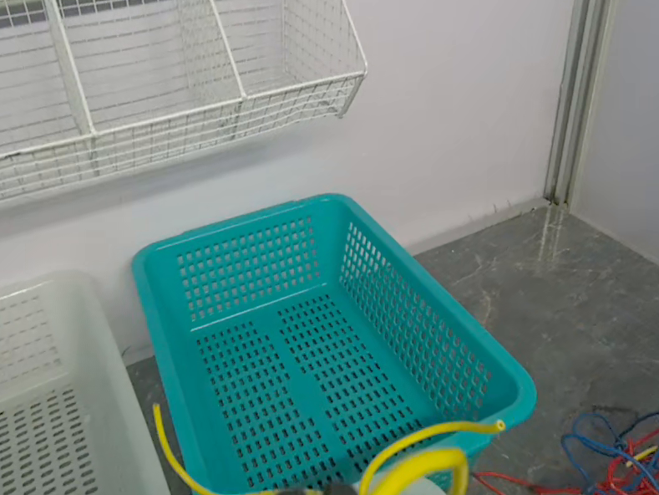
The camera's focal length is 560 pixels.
Question: So is pixel (149, 191) further from the camera than 1 meter, would you say?
(1) No
(2) Yes
Answer: 1

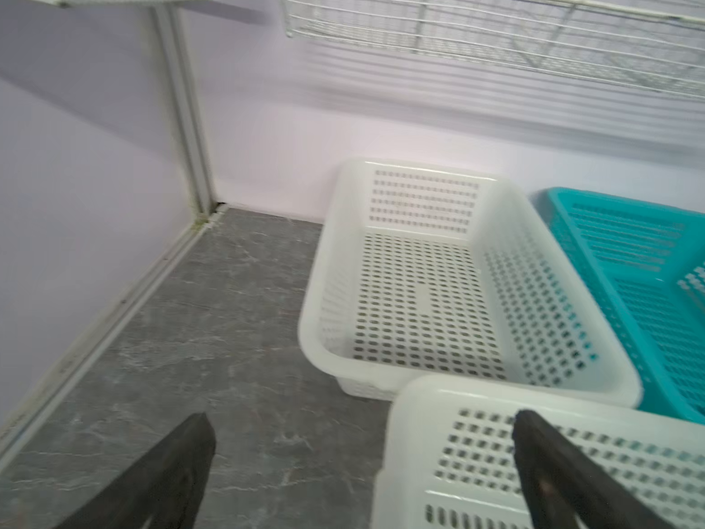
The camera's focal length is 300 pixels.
Question: So is pixel (243, 325) further from the camera than 0.8 meters, would you say?
(1) No
(2) Yes
Answer: 1

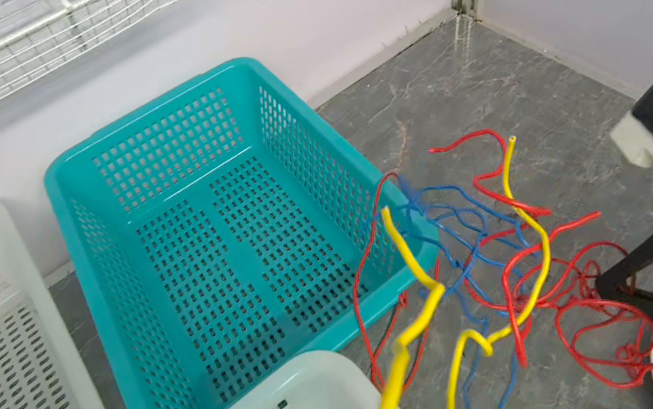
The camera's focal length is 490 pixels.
Question: So is pixel (303, 1) further from the camera than 0.8 meters, would you say?
(1) Yes
(2) No
Answer: 2

